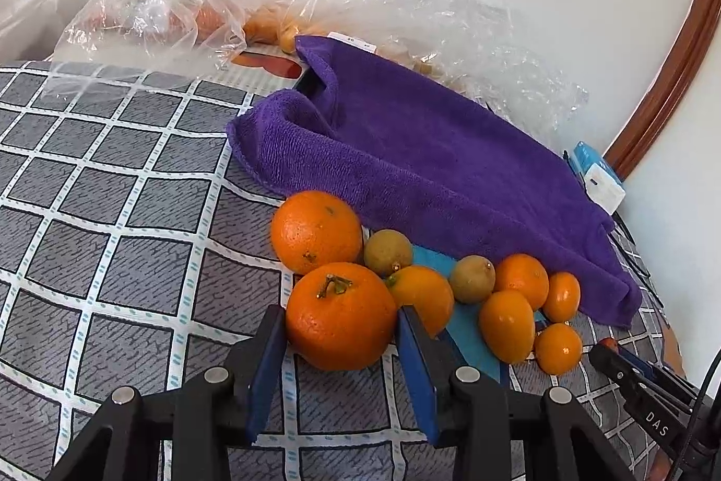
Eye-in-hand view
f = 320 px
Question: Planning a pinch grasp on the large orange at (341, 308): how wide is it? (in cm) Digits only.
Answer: 3.7

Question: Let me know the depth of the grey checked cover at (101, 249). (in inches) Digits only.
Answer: 4.4

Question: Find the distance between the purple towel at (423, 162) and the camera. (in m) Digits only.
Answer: 0.242

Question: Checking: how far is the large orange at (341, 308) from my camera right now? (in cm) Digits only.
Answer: 10.0

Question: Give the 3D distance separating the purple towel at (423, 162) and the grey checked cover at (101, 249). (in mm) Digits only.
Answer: 222

